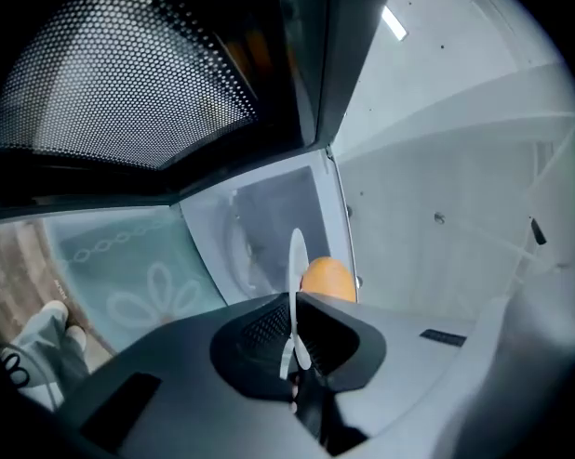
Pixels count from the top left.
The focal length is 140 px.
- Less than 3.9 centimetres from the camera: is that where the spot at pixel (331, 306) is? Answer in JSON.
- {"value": false}
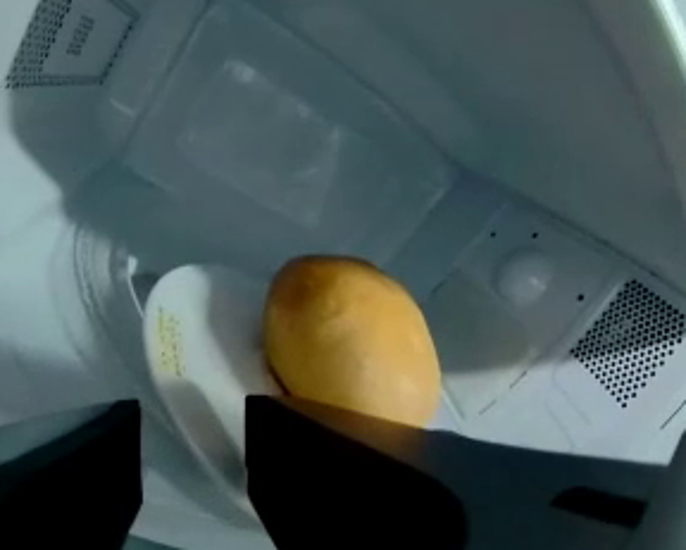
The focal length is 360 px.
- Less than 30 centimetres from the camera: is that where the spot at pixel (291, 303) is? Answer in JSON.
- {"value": true}
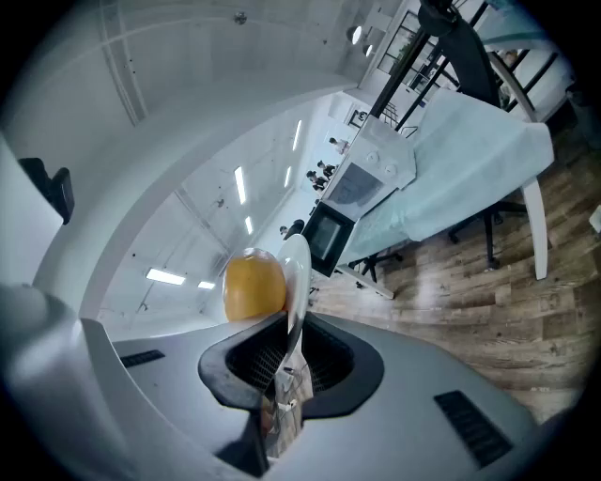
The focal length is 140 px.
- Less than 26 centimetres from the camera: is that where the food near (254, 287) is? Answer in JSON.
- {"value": true}
